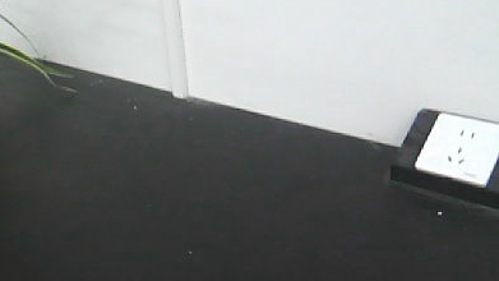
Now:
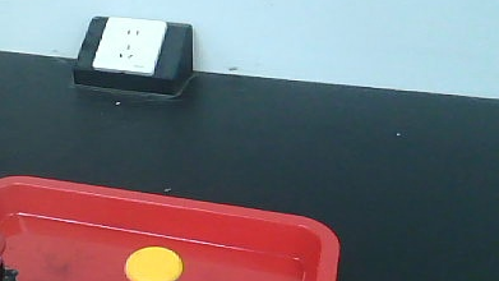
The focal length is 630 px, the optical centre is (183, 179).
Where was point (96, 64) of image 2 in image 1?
[419, 164]
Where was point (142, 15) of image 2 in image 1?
[480, 115]
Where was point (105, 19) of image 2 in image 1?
[435, 114]
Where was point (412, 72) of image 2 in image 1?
out of view
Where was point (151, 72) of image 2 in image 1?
[484, 183]
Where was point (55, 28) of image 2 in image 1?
[374, 112]
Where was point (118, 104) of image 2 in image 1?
[440, 214]
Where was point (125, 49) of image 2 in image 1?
[456, 152]
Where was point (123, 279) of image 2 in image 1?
out of view
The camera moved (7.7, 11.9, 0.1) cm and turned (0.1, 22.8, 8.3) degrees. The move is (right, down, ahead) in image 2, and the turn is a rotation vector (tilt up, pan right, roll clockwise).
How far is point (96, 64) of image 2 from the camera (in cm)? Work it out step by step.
Same point in image 1: (419, 164)
Lens distortion: small
With the camera's turn undone = (419, 164) rotated by (-0.1, -22.8, -8.3) degrees = (155, 152)
Shift in y = 152 − 64 = 88 px
Pixels from centre = 152 − 179 = -27 px
Depth = (focal length × move down − pixels from centre × move ahead) ÷ shift = (630 × 11.9 − (-27) × 0.1) ÷ 88 = (7497 − (-2.7)) ÷ 88 = 7499.7 ÷ 88 = 85.2 cm
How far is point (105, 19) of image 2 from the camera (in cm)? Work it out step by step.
Same point in image 1: (435, 114)
Lens distortion: small
With the camera's turn undone = (435, 114) rotated by (-0.1, -22.8, -8.3) degrees = (162, 104)
Shift in y = 104 − 19 = 85 px
Pixels from centre = 104 − 179 = -75 px
Depth = (focal length × move down − pixels from centre × move ahead) ÷ shift = (630 × 11.9 − (-75) × 0.1) ÷ 85 = (7497 − (-7.5)) ÷ 85 = 7504.5 ÷ 85 = 88.3 cm
